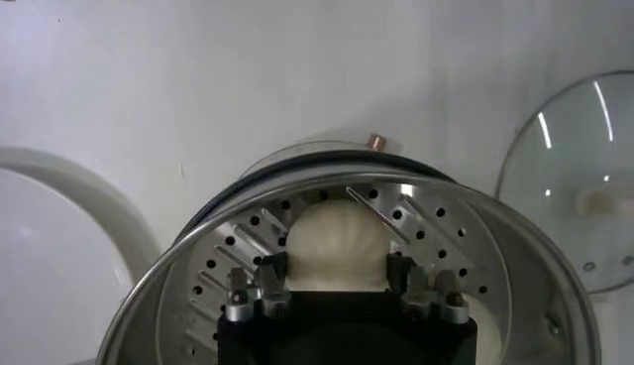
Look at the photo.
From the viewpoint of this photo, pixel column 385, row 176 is 19.4cm away.
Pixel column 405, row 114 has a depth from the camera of 36.5cm.
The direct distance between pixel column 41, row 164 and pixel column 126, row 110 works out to 10.9cm.
